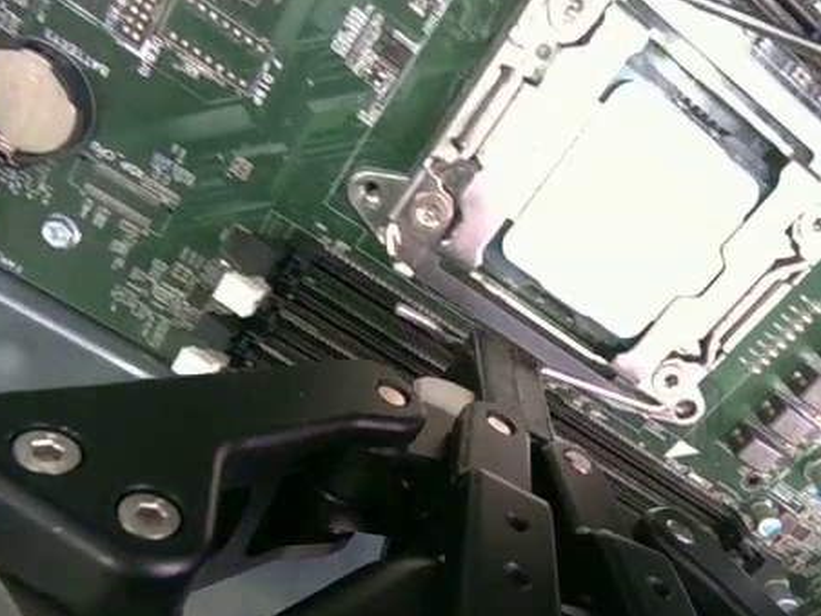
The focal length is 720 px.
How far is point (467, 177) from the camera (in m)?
0.151
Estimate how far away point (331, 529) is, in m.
0.109
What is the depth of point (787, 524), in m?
0.203
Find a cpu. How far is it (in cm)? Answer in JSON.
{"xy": [636, 189], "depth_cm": 15.0}
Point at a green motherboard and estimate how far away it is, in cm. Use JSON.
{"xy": [246, 109], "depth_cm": 15.0}
